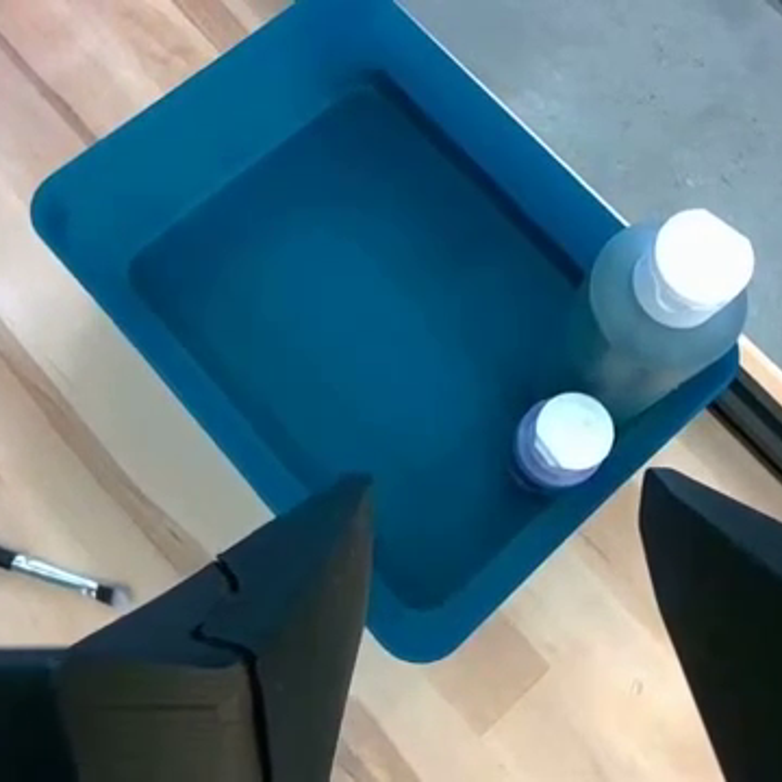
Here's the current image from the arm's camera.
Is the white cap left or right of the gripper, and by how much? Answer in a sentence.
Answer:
It's 25 millimeters right.
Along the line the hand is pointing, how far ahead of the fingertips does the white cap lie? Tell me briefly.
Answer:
Looks like 123 millimeters.
